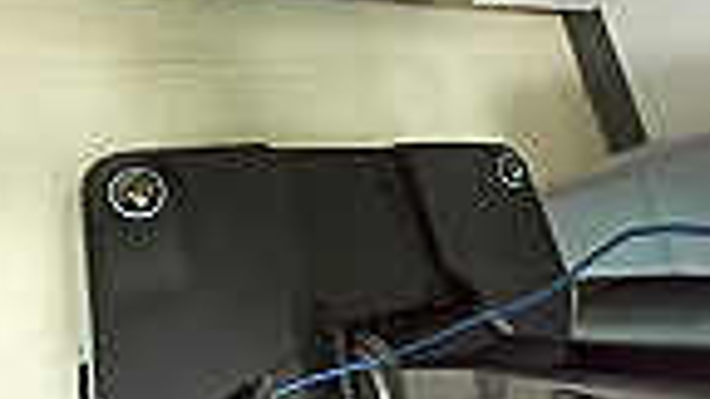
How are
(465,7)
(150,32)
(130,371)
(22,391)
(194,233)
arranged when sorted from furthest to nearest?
(465,7)
(150,32)
(22,391)
(194,233)
(130,371)

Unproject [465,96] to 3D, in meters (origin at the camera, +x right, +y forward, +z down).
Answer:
(0.279, 1.147, -0.262)

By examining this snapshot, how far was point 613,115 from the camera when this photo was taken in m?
1.336

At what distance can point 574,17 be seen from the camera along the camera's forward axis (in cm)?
138.0

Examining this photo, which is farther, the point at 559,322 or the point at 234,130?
the point at 234,130

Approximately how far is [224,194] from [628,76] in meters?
1.261

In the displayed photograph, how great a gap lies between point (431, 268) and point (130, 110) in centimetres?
56.6

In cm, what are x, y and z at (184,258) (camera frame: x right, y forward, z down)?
(-17.7, 45.6, 6.2)

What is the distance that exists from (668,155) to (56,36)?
103.0cm

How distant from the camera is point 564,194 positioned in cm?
93.1

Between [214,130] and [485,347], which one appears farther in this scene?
[214,130]

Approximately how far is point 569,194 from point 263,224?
680mm

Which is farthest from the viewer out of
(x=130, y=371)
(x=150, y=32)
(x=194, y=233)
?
(x=150, y=32)

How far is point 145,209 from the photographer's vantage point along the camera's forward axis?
0.448m

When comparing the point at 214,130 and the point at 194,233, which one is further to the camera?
the point at 214,130

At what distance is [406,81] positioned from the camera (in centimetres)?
106.4

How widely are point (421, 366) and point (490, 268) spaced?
276 mm

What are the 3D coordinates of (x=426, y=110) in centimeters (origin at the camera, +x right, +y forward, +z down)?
(16.8, 107.3, -21.1)

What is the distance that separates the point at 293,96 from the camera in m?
0.908

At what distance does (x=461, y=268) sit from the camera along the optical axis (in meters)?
0.601

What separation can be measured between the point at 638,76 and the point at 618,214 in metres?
0.650

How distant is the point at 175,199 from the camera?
0.469 meters

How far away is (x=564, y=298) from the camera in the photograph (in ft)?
2.230
